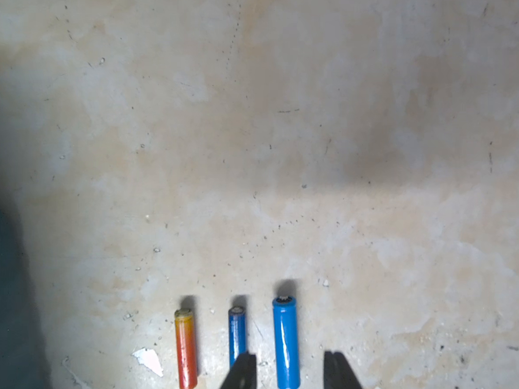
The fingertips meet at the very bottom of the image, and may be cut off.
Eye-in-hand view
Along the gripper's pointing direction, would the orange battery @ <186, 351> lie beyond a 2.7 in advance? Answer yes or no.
No.
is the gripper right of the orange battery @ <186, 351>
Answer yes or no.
Yes.
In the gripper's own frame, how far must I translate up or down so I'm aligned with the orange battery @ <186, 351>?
Down: 2.3 in.
